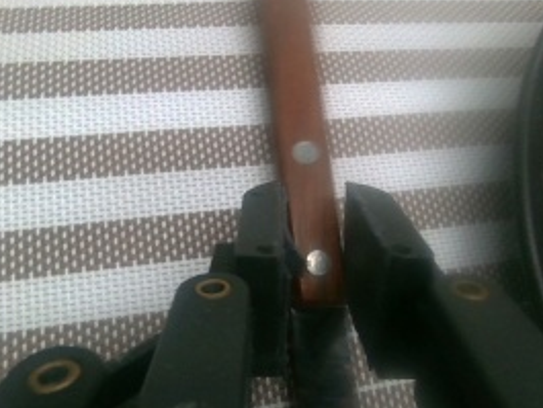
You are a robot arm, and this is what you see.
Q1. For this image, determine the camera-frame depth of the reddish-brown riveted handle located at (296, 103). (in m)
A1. 0.110 metres.

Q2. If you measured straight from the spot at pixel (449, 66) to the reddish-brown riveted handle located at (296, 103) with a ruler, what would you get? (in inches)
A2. 2.3 inches.

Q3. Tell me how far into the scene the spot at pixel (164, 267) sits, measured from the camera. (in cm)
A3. 10.4 centimetres.

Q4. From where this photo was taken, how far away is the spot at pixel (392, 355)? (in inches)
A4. 3.2 inches.

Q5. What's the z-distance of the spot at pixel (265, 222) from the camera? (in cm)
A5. 8.3 centimetres.

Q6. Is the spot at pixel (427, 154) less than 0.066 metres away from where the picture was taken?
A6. No.

